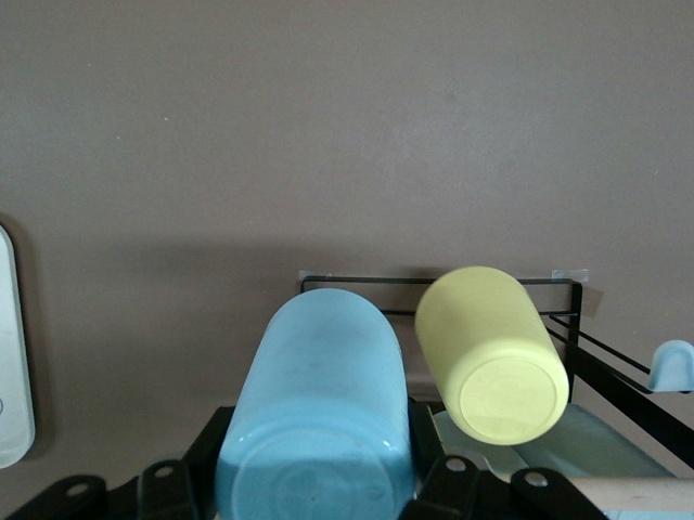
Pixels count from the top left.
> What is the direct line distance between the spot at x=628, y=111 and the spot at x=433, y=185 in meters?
0.165 metres
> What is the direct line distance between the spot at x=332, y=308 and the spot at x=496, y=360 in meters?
0.086 metres
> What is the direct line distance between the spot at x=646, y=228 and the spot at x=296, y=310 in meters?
0.321 metres
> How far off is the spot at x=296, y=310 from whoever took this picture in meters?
0.177 metres
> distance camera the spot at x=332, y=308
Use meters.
0.175 metres
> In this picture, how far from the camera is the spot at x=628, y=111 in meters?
0.329 metres
